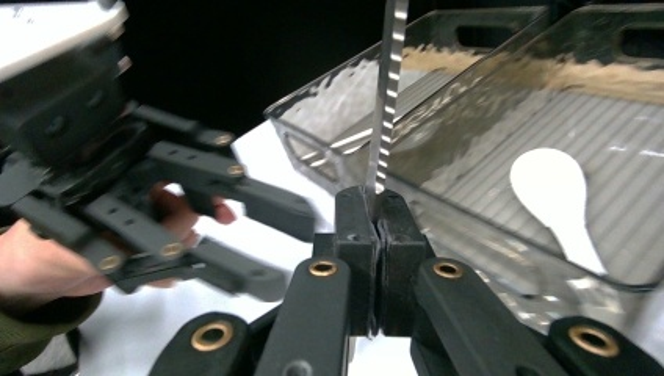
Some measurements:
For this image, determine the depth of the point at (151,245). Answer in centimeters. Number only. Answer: 13.4
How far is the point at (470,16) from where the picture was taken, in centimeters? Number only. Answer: 39.4
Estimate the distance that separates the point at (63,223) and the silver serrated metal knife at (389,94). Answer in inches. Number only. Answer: 5.7
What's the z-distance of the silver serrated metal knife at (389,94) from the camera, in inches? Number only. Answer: 3.0
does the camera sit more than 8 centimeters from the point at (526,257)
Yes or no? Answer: Yes
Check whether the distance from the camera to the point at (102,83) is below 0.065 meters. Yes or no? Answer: No
